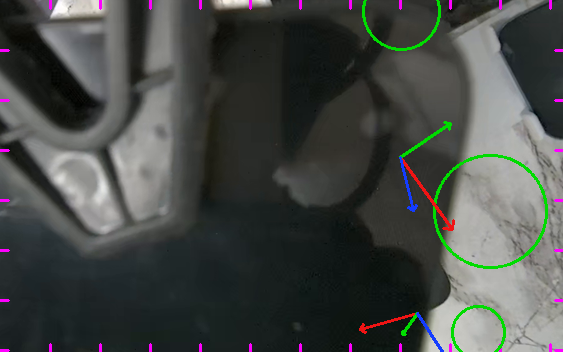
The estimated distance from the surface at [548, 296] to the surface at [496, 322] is 4.1 cm.
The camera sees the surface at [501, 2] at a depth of 19.3 cm.
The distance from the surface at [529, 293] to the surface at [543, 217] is 5.0 cm.
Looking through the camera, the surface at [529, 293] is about 35.1 cm away.
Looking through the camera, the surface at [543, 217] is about 35.4 cm away.
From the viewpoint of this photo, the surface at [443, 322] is 33.1 cm away.
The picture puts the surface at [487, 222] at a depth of 34.2 cm.
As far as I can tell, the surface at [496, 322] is 34.3 cm from the camera.
